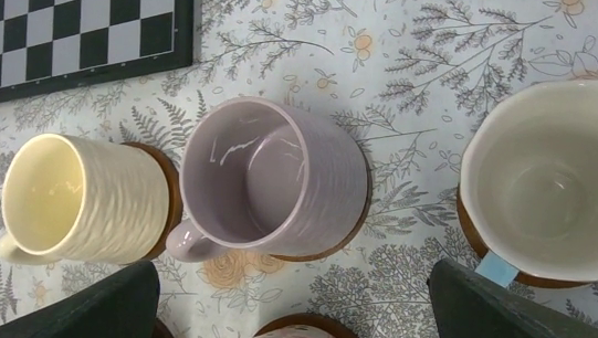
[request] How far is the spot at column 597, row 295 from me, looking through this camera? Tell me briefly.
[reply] 28.4 centimetres, roughly.
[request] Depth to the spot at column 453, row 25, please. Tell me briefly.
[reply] 34.5 centimetres.
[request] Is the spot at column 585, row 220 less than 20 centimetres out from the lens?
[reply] No
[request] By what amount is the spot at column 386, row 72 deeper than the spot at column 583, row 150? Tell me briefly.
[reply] Just about 11.1 centimetres.
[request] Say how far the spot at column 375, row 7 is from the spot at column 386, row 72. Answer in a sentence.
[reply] It's about 5.2 centimetres.
